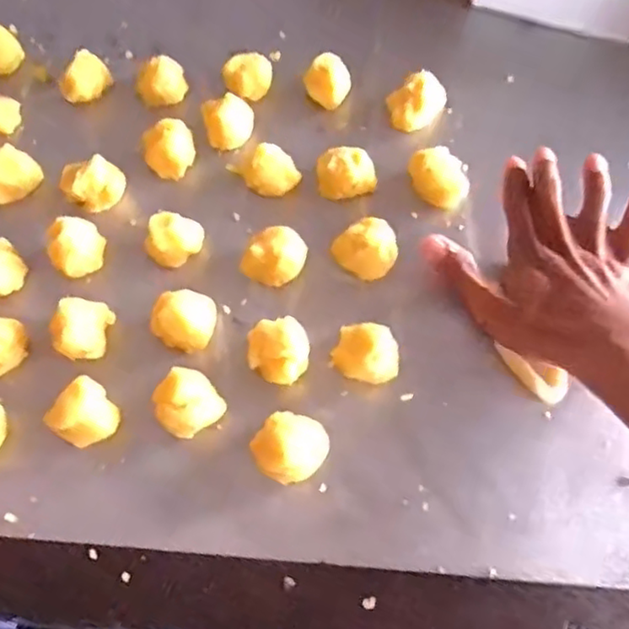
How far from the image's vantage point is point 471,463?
0.35 meters

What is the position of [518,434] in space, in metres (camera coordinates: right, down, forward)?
(0.110, 0.065, 0.357)

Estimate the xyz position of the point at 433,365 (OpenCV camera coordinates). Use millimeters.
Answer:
(67, 29, 372)

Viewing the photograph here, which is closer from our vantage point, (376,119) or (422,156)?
(422,156)

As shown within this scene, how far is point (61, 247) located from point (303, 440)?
0.18 meters

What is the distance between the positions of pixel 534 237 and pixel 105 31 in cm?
34.8

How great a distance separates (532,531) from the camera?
330 millimetres

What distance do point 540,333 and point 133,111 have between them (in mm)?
318

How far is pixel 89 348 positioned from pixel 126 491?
0.262 ft

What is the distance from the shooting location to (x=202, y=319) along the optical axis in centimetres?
36.8

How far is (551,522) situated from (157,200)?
0.30 metres

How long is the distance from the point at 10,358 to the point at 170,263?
10.3 cm

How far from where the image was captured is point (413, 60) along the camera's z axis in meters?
0.50

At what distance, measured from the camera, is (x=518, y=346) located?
36.4 cm

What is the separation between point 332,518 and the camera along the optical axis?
1.086 ft

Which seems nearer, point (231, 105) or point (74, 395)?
point (74, 395)

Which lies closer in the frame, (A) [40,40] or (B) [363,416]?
(B) [363,416]

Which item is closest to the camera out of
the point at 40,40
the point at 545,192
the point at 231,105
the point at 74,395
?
the point at 74,395

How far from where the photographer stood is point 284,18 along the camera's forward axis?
19.66 inches

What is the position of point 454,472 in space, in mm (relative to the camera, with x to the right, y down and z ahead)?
(73, 83, 347)

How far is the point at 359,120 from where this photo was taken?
0.46 meters

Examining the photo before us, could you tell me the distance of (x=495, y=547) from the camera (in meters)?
0.33

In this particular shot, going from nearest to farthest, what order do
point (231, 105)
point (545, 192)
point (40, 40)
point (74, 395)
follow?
point (74, 395) < point (545, 192) < point (231, 105) < point (40, 40)
